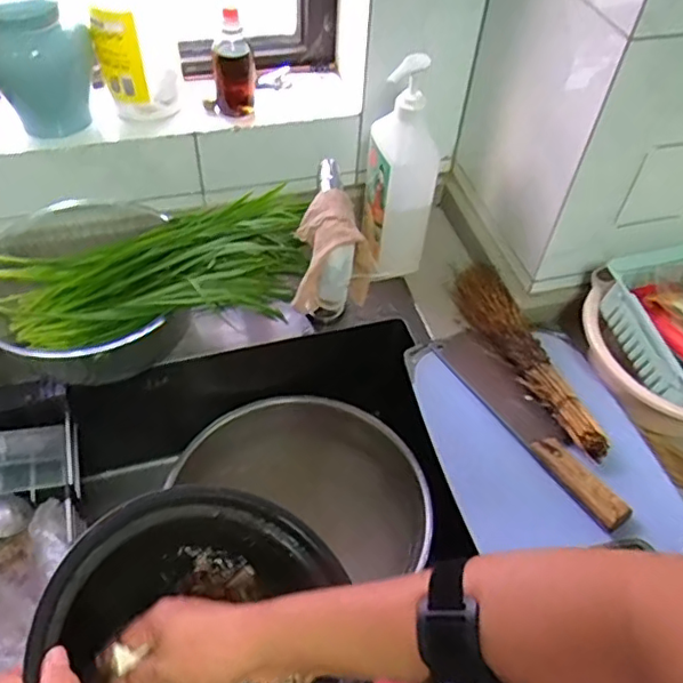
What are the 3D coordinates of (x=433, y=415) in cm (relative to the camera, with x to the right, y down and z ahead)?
(10.3, 8.3, 71.7)

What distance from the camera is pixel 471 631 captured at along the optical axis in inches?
13.83

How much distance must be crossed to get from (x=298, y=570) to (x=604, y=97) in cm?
52.1

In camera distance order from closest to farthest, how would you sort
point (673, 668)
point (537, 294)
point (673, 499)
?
point (673, 668)
point (673, 499)
point (537, 294)

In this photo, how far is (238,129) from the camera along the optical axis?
81.0 cm

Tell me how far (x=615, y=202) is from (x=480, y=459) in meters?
0.339

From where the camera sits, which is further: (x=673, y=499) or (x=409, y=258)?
(x=409, y=258)

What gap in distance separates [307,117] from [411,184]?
0.175 metres

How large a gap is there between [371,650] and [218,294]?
1.294ft

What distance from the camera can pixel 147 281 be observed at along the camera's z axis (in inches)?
28.23

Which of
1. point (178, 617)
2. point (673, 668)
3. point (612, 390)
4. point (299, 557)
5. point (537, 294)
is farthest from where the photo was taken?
point (537, 294)

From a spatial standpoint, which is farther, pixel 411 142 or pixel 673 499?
pixel 411 142

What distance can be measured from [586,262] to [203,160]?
504 mm

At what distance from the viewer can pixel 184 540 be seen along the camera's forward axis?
0.554 meters

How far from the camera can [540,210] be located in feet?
2.485

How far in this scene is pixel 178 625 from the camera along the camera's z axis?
414 mm

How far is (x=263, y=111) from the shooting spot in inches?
33.00

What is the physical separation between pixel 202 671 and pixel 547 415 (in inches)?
17.73

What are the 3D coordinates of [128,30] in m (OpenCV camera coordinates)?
(-0.238, -0.348, 0.713)

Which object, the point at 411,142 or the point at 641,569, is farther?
the point at 411,142

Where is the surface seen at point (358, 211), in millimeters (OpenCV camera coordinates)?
(24, -186, 915)

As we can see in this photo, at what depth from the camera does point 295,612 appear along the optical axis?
39.6cm

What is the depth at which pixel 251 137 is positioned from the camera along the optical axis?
833 millimetres
